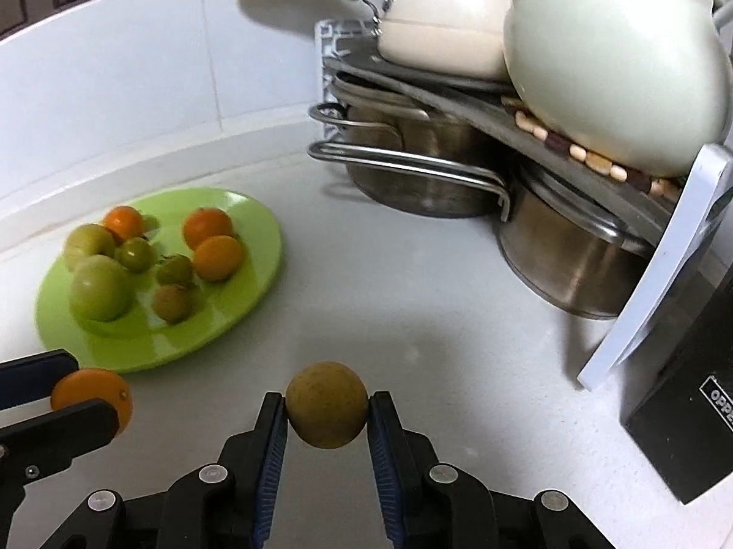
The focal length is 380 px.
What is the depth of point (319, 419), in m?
0.11
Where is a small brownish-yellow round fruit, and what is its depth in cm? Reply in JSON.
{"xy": [326, 398], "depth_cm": 11.0}
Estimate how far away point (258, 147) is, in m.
0.43
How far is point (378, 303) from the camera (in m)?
0.27
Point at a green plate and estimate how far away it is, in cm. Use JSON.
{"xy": [132, 343], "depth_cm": 23.2}
